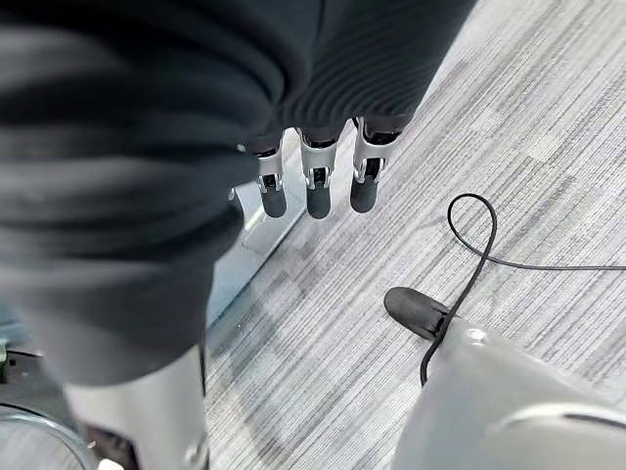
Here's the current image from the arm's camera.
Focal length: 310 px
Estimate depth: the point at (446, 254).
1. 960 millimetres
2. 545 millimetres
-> 2
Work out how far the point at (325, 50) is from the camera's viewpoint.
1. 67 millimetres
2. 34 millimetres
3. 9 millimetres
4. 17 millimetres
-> 1
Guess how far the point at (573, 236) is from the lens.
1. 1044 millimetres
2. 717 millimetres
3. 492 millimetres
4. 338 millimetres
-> 3
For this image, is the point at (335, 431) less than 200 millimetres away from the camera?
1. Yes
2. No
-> 2
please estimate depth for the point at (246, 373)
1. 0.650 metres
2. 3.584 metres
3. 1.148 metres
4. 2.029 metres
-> 1
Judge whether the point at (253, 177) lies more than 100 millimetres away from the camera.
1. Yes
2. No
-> 2
